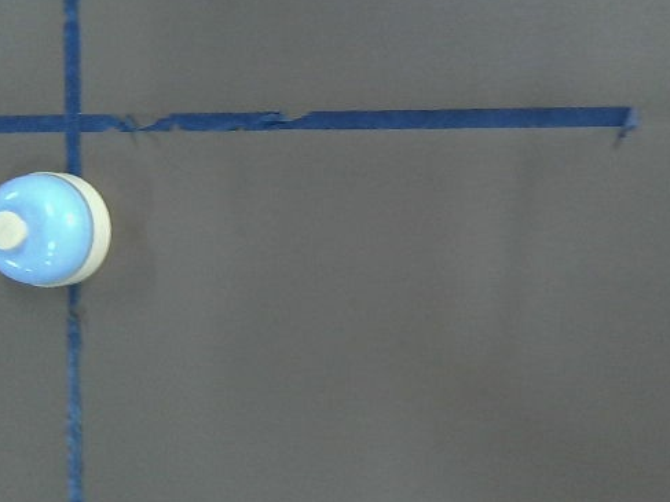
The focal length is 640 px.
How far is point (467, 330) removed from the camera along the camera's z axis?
1.080ft

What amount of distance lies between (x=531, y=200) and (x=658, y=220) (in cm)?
6.2

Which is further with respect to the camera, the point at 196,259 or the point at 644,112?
the point at 196,259

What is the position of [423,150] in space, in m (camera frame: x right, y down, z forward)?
(0.046, -0.052, 0.329)

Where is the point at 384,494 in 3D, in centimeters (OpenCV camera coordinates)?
(2.7, 13.0, 34.2)

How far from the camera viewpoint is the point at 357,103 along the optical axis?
13.16 inches

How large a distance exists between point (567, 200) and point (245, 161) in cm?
17.1

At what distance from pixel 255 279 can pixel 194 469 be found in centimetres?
11.2

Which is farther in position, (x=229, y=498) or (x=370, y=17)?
(x=229, y=498)

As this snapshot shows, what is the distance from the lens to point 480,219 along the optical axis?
0.325 metres

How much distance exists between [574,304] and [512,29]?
0.144m

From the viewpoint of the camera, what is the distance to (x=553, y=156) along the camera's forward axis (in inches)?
12.45

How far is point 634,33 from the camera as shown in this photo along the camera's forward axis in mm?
306

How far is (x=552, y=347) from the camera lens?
32.1 centimetres

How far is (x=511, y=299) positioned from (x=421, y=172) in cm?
8.0

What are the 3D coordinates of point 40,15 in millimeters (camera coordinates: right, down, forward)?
(-168, -135, 368)

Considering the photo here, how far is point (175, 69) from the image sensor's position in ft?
1.159

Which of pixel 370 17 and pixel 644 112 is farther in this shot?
pixel 370 17

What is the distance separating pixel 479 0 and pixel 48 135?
251mm

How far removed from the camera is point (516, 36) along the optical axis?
317mm

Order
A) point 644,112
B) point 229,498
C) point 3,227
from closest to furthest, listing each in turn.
point 644,112
point 3,227
point 229,498

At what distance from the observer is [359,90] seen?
334 mm

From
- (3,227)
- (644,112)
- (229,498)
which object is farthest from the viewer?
(229,498)
